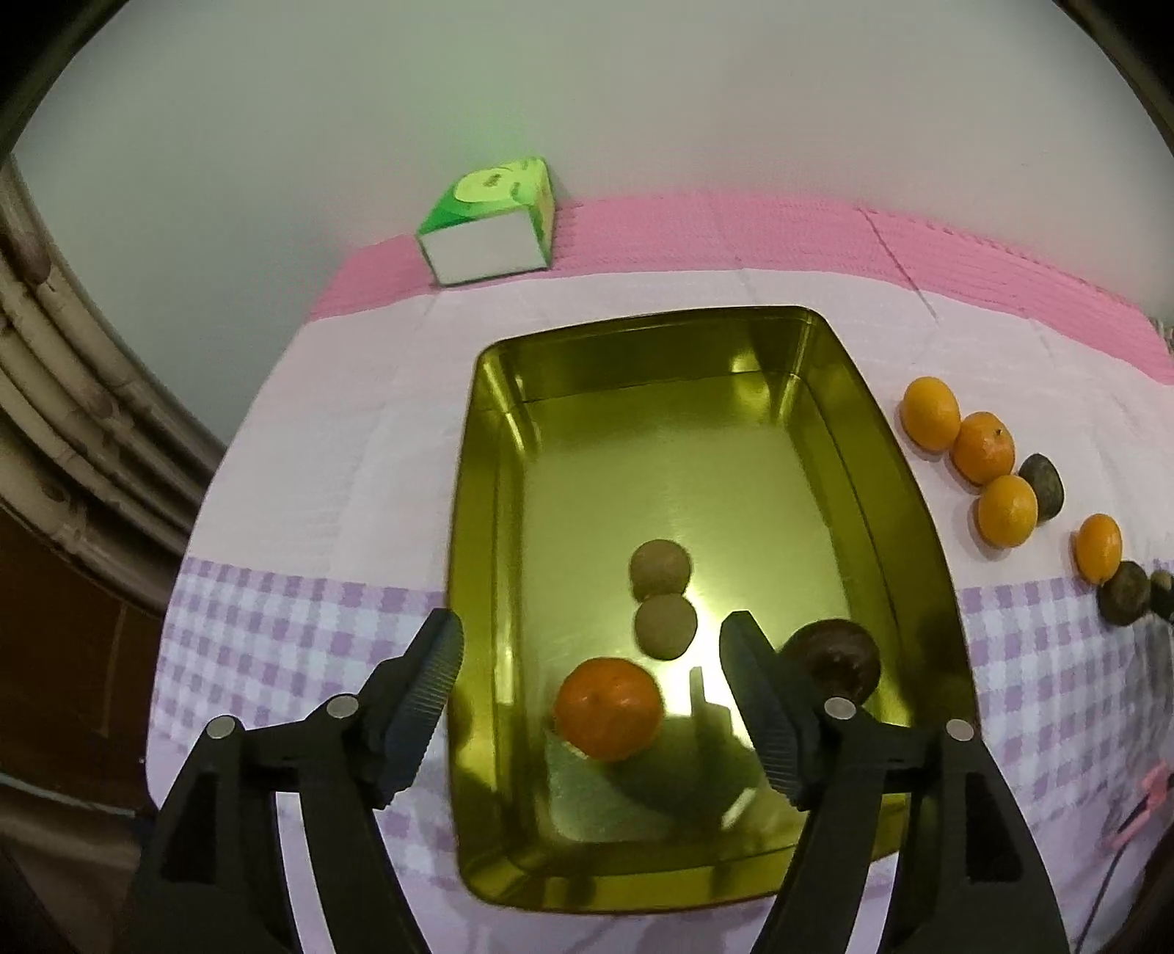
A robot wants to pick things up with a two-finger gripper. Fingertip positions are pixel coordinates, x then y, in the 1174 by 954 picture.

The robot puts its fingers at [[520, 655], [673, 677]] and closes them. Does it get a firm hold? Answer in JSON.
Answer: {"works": false, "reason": "slips"}

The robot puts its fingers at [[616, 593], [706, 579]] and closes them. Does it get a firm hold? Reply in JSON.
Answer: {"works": true}

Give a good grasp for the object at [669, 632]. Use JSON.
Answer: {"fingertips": [[605, 610], [720, 600]]}

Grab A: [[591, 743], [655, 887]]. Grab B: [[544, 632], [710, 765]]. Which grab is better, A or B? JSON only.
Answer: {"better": "B", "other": "finger_hits_object"}

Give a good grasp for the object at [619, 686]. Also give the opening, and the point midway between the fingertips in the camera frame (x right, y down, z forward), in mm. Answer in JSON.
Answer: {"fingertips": [[577, 779], [647, 642]], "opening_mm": 59, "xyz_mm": [9, 79, 153]}

